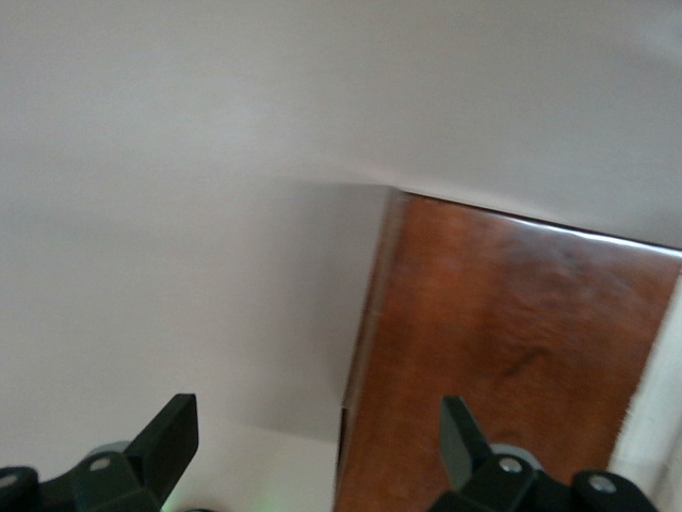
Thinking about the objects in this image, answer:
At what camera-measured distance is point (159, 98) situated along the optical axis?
565 millimetres

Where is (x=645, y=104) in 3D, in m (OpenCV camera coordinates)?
(0.395, -0.205, 0.537)

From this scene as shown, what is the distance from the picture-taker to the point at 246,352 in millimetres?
629

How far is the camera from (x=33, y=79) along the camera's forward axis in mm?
567

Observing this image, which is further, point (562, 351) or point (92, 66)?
point (92, 66)

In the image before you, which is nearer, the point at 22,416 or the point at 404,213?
the point at 404,213

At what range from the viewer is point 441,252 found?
1.217 ft

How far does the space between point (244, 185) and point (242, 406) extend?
1.126 feet

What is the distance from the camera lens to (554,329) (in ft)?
1.24

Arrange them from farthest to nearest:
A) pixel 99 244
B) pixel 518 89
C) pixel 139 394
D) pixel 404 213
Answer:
pixel 139 394 > pixel 99 244 > pixel 518 89 > pixel 404 213

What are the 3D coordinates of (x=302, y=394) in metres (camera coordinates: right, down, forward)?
(-0.065, 0.206, 0.638)

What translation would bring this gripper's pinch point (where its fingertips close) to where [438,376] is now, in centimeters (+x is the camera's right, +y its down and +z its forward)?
(10.0, 4.8, 22.9)

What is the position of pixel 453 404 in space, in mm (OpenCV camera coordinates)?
(37, 49, 139)

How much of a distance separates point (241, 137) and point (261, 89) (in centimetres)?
7.0

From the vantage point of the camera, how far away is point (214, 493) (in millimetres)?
680

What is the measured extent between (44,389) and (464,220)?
70.2 centimetres

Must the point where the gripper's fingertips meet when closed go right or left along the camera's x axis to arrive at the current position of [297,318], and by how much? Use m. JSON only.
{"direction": "left", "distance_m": 0.059}

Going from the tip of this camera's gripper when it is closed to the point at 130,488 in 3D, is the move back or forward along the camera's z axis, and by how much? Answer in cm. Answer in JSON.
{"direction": "back", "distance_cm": 7.2}

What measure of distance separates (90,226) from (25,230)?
0.10 meters

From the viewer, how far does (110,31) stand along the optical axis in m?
0.55

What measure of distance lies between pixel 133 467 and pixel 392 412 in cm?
32.4

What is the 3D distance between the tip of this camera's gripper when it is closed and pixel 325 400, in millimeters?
499

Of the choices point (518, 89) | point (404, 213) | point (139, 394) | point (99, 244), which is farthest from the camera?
point (139, 394)

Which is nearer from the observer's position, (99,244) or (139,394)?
(99,244)

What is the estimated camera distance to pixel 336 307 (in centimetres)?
60.9

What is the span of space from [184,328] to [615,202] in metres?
0.64

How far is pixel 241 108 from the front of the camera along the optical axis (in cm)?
56.2
